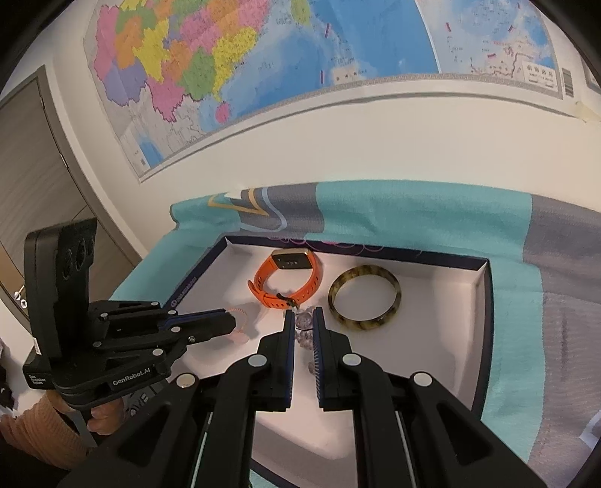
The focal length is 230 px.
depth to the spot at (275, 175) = 31.3 centimetres.
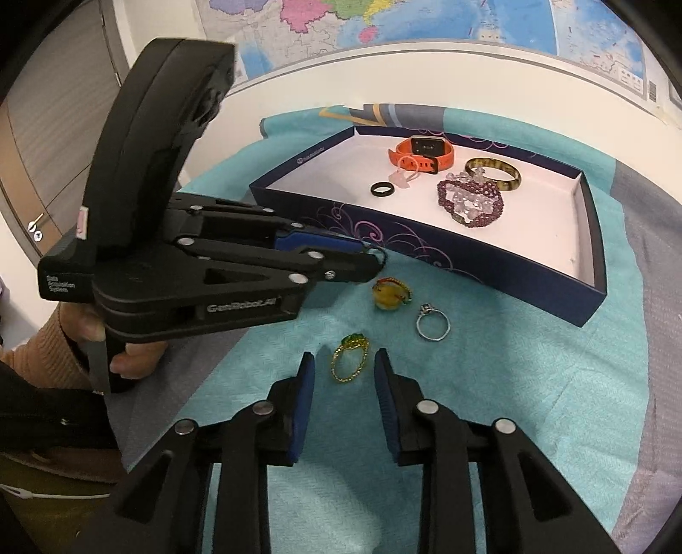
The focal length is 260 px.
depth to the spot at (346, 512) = 8.3 centimetres.
